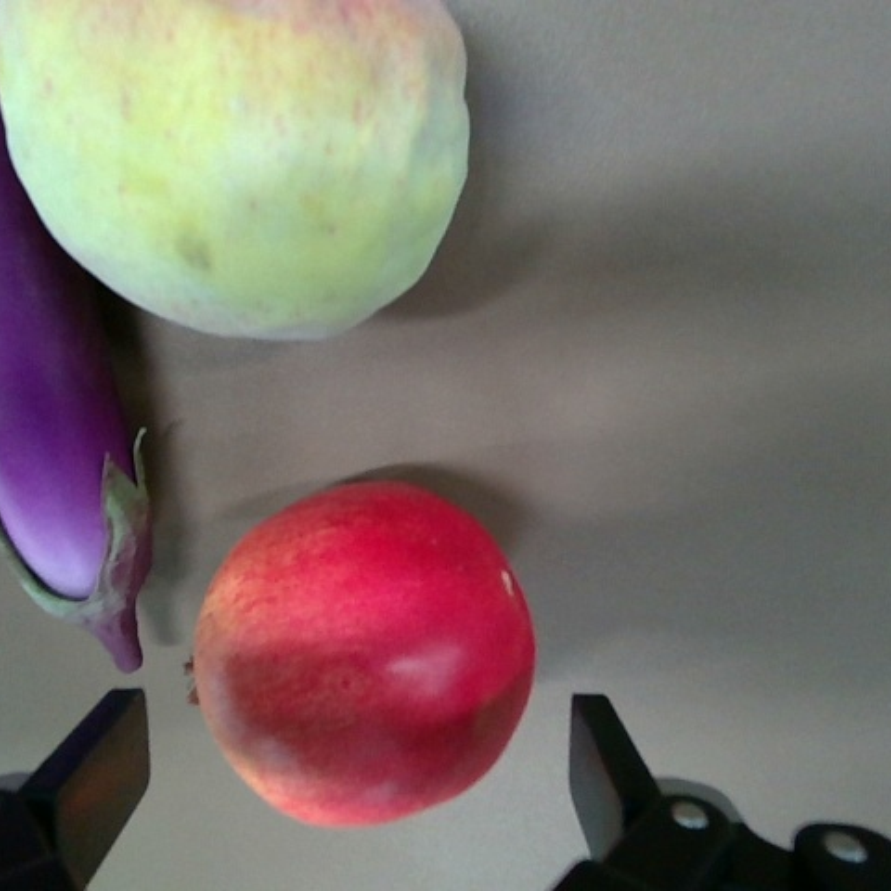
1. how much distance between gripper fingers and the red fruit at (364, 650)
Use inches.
My estimate: 1.2 inches.
